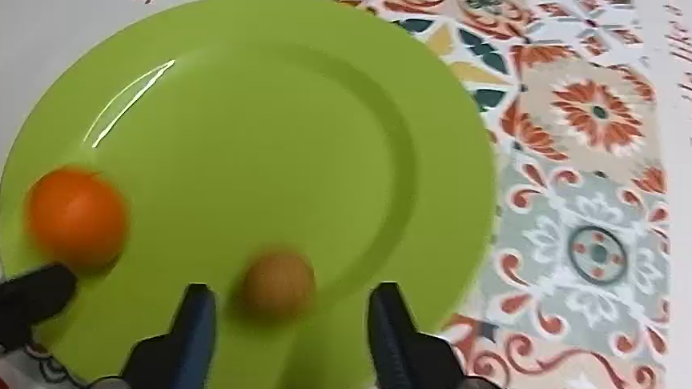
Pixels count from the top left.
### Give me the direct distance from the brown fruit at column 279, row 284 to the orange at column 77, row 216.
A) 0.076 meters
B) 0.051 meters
A

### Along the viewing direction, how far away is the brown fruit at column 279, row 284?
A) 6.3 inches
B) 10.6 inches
A

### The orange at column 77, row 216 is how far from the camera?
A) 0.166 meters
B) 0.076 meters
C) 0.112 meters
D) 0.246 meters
A

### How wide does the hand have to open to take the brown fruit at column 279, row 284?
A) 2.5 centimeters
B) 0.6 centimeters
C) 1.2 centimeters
A

